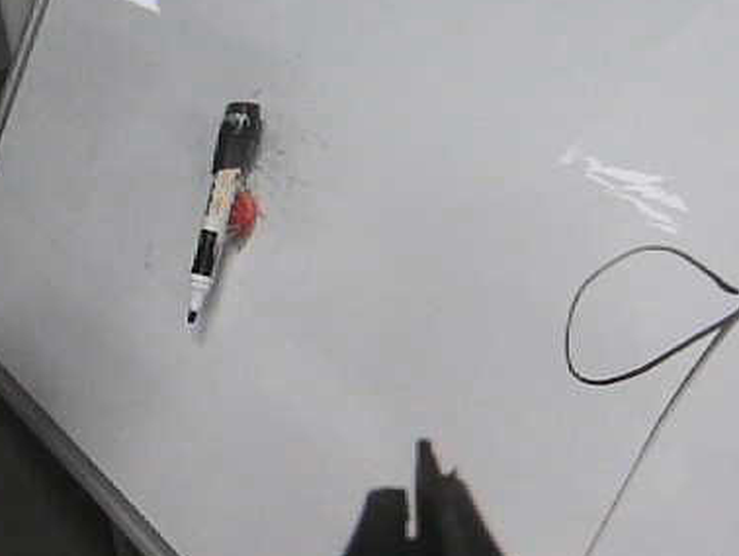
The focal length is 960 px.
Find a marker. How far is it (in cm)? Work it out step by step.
Pixel: (239, 130)
Edges: (191, 322), (246, 102)
Apparent size = √((246 − 191)² + (322 − 102)²) = 227 px
Real size ≈ 14.2 cm
Distance from the camera = focal length × real size / apparent size = 960 × 14.2 / 227 = 60.1 cm
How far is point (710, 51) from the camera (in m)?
0.43
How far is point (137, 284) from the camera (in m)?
0.68
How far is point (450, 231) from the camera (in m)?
0.51
